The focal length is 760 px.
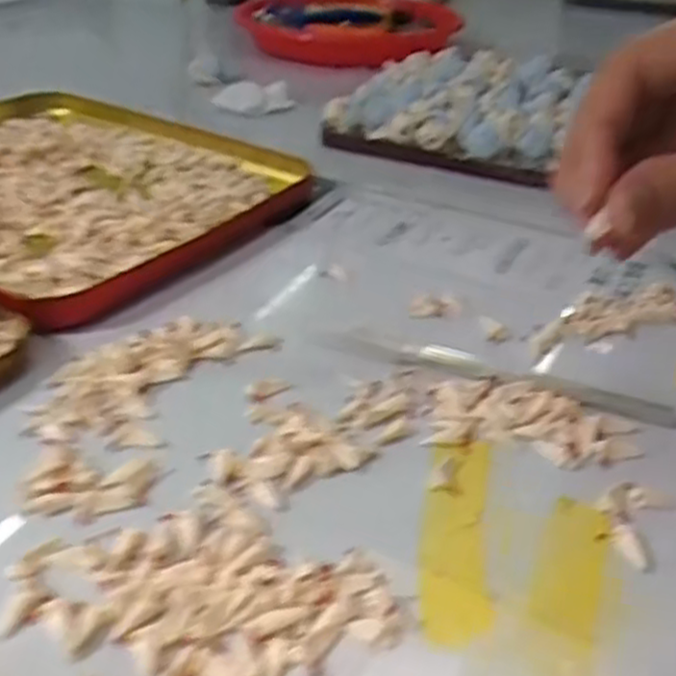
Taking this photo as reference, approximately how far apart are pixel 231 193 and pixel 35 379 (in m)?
0.17

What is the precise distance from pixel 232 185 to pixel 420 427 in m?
0.22

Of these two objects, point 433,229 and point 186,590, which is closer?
point 186,590

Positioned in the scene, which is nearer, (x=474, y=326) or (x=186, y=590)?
(x=186, y=590)

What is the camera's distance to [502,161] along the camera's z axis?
46.0cm

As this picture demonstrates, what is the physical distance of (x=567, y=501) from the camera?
0.25m

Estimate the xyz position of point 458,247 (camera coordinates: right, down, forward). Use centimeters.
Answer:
(6.3, -4.8, 39.9)

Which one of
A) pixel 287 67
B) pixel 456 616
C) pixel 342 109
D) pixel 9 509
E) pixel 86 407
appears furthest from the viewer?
pixel 287 67

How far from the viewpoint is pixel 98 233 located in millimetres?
381

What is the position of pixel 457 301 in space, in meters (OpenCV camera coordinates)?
(0.054, -0.017, 0.344)

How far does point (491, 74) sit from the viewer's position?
58.2cm

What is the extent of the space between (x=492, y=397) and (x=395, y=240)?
0.470 ft

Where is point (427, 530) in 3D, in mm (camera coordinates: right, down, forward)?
(28, 60, 238)

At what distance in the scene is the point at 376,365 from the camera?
30.6 centimetres

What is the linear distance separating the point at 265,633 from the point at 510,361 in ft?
0.51

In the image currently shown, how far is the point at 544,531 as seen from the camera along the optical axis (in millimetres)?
240

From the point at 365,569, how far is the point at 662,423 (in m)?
0.13

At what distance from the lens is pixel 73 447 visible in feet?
0.86

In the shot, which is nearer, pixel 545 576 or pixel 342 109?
pixel 545 576

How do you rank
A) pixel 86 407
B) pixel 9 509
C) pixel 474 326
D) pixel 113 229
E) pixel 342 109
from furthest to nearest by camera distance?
pixel 342 109 > pixel 113 229 > pixel 474 326 > pixel 86 407 > pixel 9 509

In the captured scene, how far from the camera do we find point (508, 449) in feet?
0.88

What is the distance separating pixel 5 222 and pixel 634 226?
310mm

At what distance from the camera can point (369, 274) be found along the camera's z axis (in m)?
0.38
